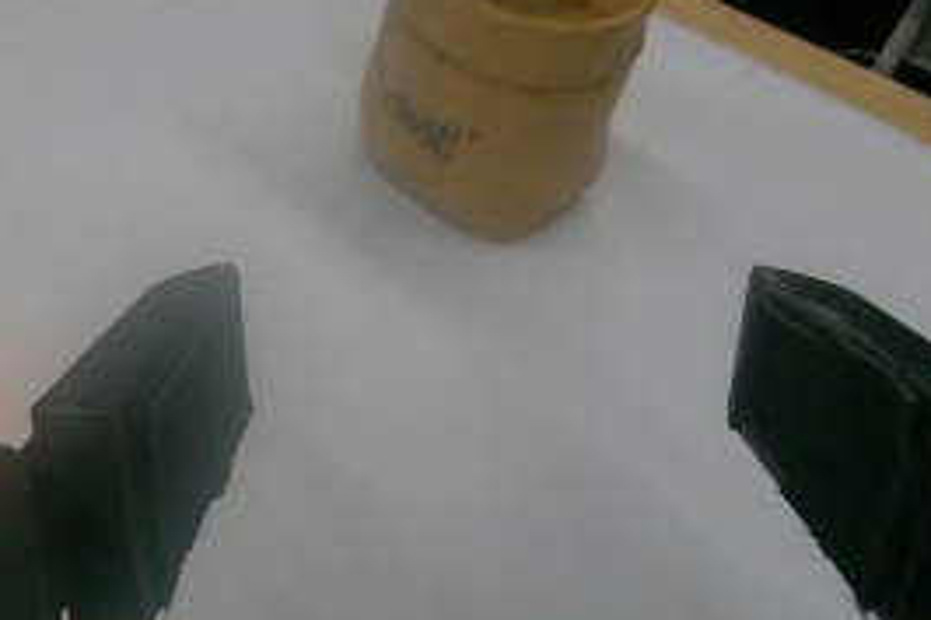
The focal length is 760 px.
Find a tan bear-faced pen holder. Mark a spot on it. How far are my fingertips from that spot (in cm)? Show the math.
Where the fingertips would meet: at (489, 338), depth ≈ 11.2 cm
Tan bear-faced pen holder: at (509, 43), depth ≈ 20.4 cm
Ahead = object depth - fingertip depth = 20.4 - 11.2 = 9.2 cm
Right of the fingertips ≈ 1.3 cm
Down from the fingertips ≈ -7.3 cm
Distance = √(ahead² + right² + down²) = √(9.2² + 1.3² + (-7.3)²) = 11.8 cm
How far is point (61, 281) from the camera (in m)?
0.215
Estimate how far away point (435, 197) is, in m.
0.245
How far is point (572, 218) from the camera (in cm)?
26.4
